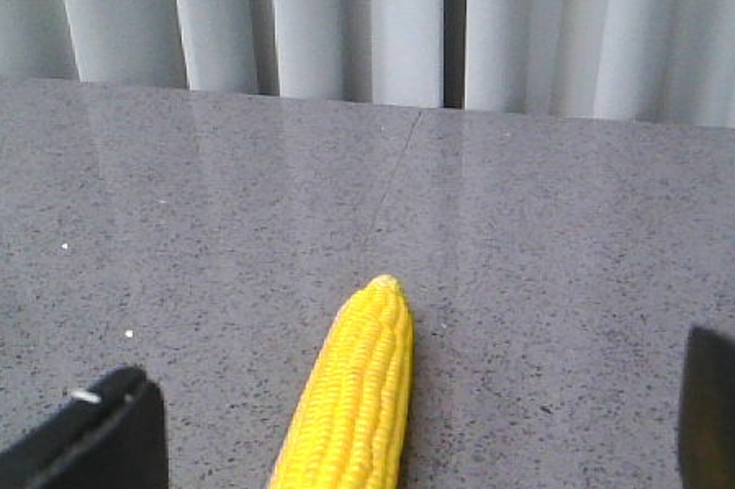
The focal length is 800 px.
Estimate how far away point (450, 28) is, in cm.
72.1
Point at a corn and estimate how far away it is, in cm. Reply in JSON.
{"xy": [331, 486], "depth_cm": 30.4}
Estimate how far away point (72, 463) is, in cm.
8.9
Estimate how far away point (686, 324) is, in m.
0.460
